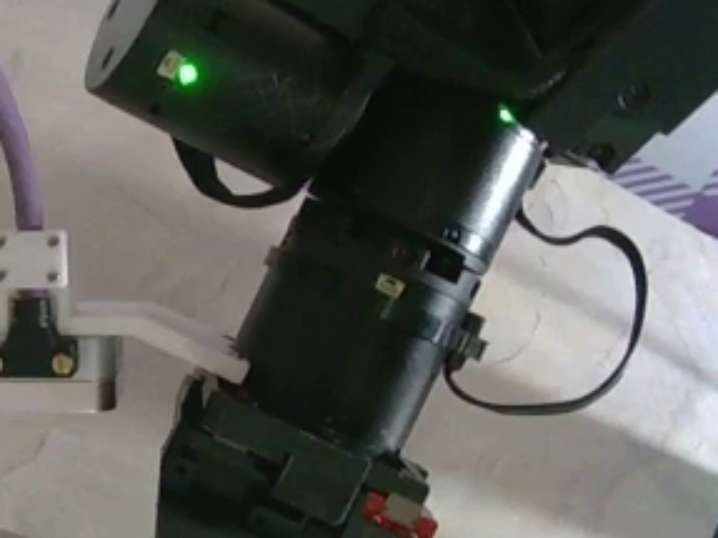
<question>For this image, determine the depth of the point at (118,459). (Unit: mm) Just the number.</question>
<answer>387</answer>
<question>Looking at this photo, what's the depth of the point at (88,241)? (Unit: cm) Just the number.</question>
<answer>47.7</answer>
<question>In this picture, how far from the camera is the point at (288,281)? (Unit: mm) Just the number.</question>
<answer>263</answer>
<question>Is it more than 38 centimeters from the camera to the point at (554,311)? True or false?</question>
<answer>True.</answer>
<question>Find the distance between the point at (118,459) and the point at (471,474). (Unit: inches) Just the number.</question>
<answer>6.2</answer>
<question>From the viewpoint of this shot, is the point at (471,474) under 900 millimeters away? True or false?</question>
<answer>True.</answer>
